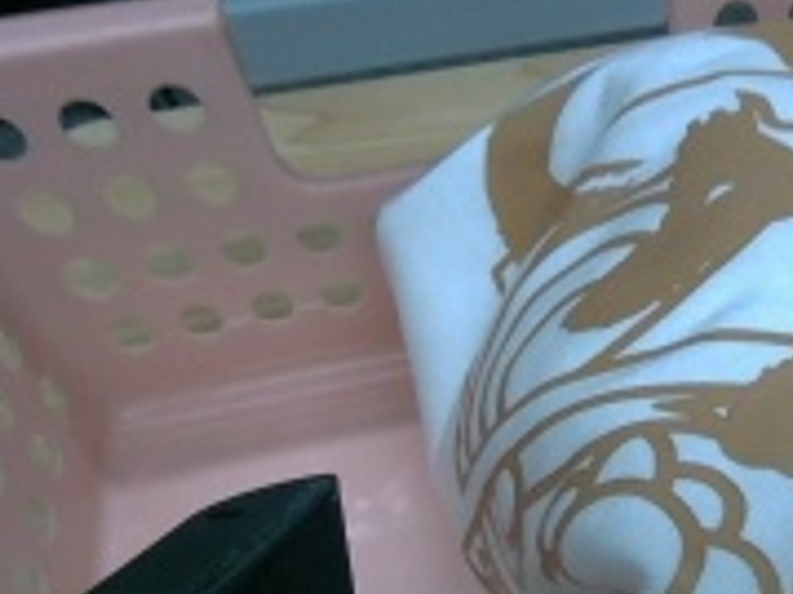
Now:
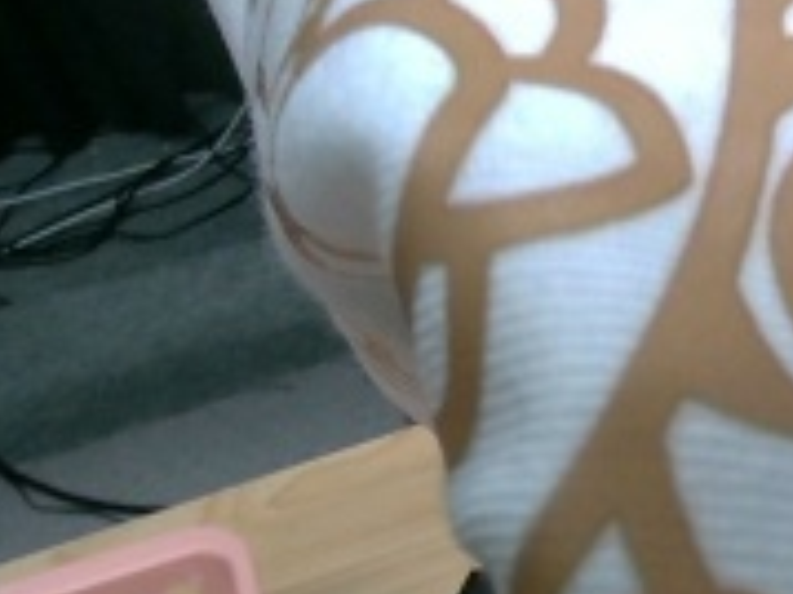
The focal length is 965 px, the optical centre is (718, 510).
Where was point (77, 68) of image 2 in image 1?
out of view
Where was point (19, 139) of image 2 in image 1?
out of view
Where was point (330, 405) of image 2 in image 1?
hidden
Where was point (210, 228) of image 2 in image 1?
out of view
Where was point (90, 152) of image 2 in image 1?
out of view
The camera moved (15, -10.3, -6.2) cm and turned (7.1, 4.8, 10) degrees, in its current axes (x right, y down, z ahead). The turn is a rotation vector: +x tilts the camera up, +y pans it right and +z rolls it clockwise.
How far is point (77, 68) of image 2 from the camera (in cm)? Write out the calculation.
Same point in image 1: out of view, so can't triangulate
Estimated depth: about 179.2 cm
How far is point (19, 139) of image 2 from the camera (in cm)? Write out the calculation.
Same point in image 1: out of view, so can't triangulate
Estimated depth: about 183.6 cm
